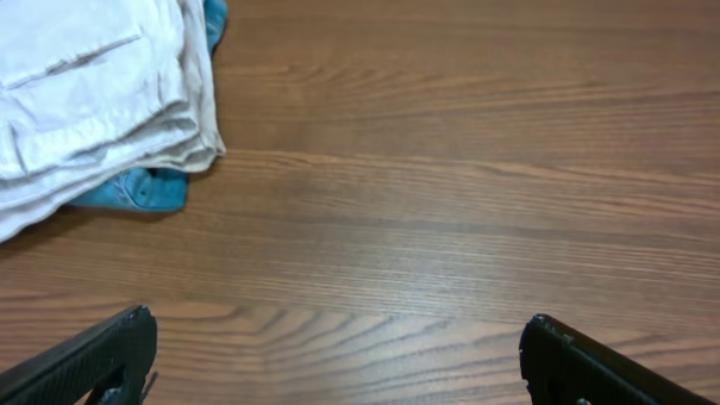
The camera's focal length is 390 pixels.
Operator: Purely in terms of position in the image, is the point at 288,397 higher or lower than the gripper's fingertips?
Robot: Lower.
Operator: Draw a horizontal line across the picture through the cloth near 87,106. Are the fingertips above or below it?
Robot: Below.
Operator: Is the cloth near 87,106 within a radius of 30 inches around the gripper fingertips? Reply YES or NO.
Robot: YES.
